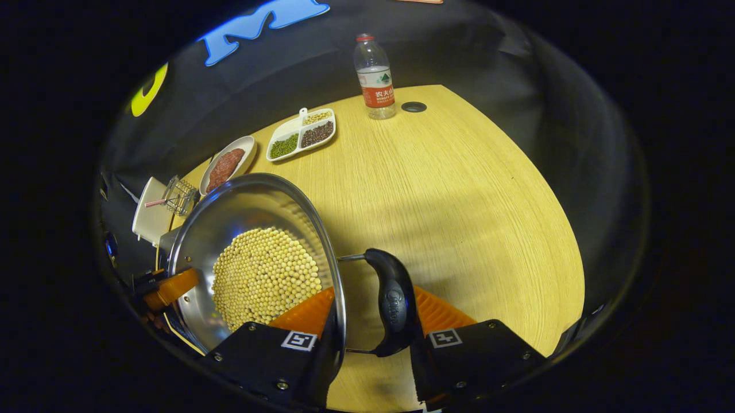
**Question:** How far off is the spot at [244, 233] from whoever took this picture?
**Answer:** From the lens, the spot at [244, 233] is about 207 mm away.

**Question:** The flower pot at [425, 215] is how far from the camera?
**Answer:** I don't see any flower pot in this image.

